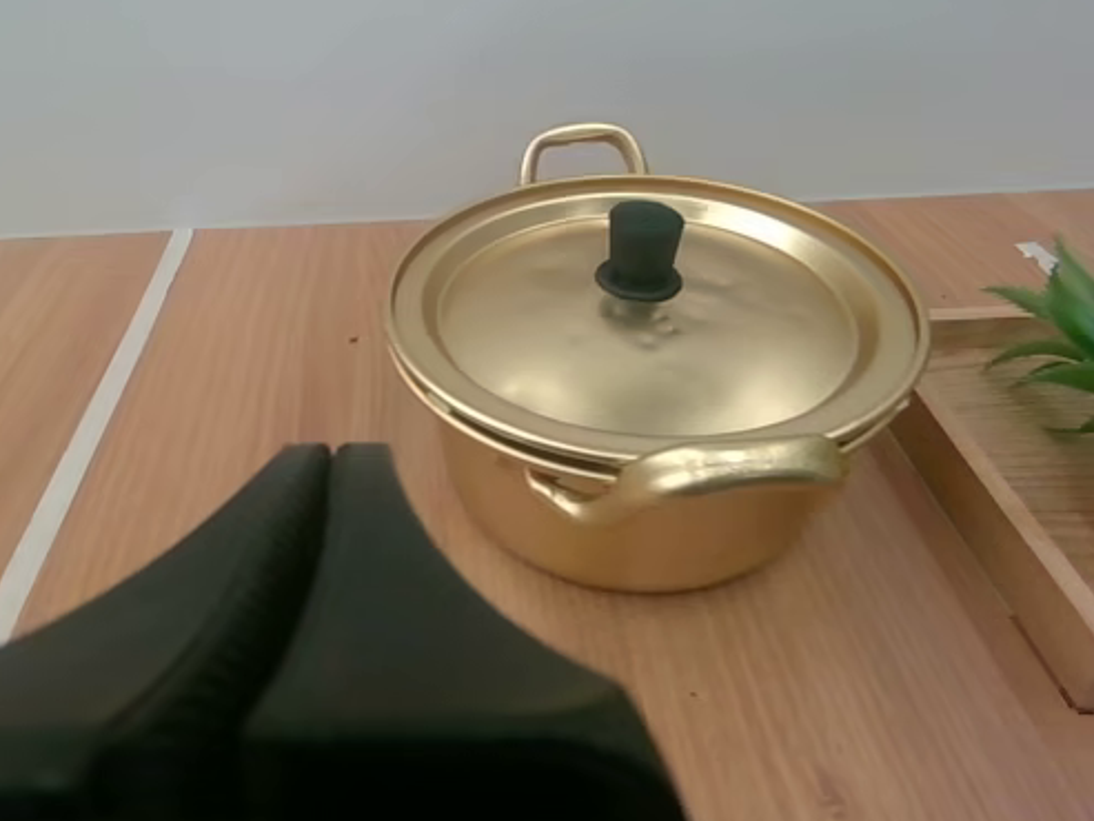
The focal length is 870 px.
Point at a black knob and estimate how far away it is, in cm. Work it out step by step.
Pixel: (649, 227)
Edge pixels: (638, 300), (642, 200)
Size in pixels = √((642 − 638)² + (300 − 200)²) = 100 px
Physical size ≈ 3.2 cm
Depth = focal length × physical size ÷ size in pixels = 870 × 3.2 ÷ 100 = 27.8 cm
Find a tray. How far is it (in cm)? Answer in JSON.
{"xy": [1037, 500], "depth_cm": 28.7}
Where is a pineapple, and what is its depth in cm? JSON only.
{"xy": [1092, 353], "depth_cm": 29.4}
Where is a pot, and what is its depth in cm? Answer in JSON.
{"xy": [653, 360], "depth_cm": 25.5}
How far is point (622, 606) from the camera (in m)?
0.272
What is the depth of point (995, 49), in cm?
44.7
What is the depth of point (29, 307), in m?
0.446
